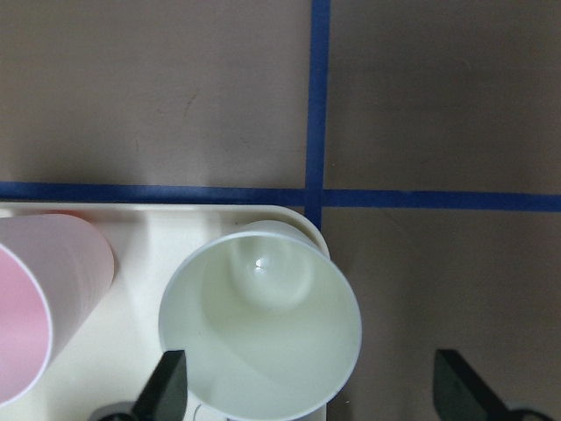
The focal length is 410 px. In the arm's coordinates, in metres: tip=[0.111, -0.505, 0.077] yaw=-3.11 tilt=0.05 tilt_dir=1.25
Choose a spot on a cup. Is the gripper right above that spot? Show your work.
Cup: pixel (55, 258)
Spot straight below the gripper: (307, 301)
Error right in the picture ≈ -0.110 m
Error up in the picture ≈ 0.036 m
Picture right, in the arm's axes = (cos(yaw), sin(yaw)) = (cos(-3.11), sin(-3.11)) = (-1.000, -0.032)
Picture up, in the arm's axes = (-sin(yaw), cos(yaw)) = (0.032, -1.000)
Move = error right * picture right + error up * picture up = -0.110 * (-1.000, -0.032) + 0.036 * (0.032, -1.000) = (0.111, -0.032) m
Goal = tip + move = (0.111, -0.505) + (0.111, -0.032) = (0.222, -0.537) m
Distance to move = sqrt(0.111^2 + (-0.032)^2) = 0.116 m
Lined up (within 0.02 m)? 0.116 >= 0.02, so no
